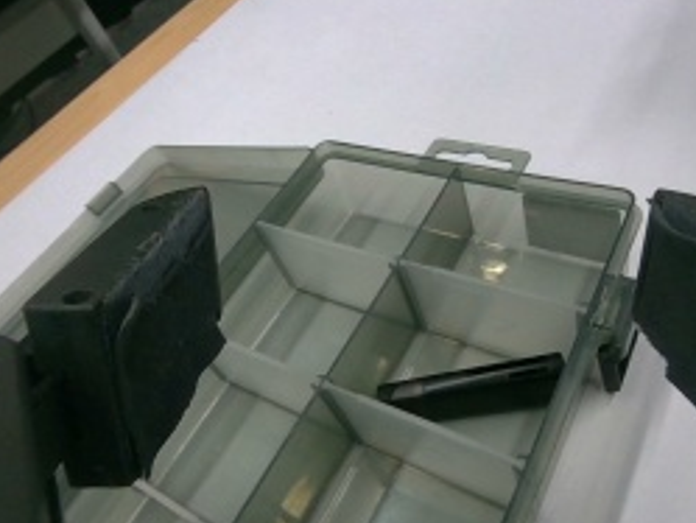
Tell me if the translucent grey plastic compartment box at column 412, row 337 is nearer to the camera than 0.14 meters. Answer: no
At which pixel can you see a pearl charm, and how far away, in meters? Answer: can't see any pearl charm
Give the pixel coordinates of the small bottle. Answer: can't see any small bottle
